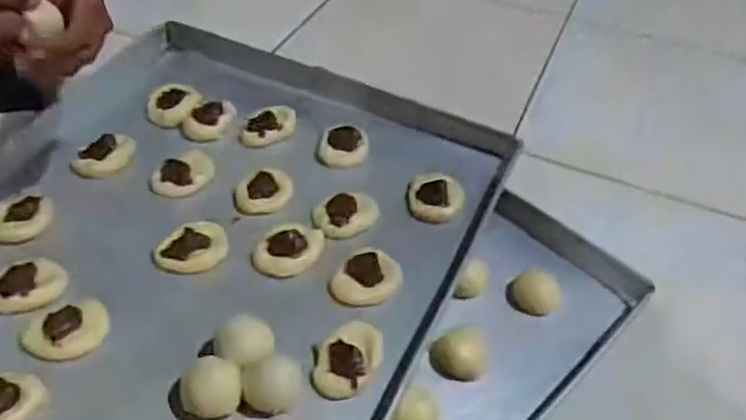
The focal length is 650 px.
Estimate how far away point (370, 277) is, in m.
0.534
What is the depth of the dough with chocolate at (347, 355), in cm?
48.8
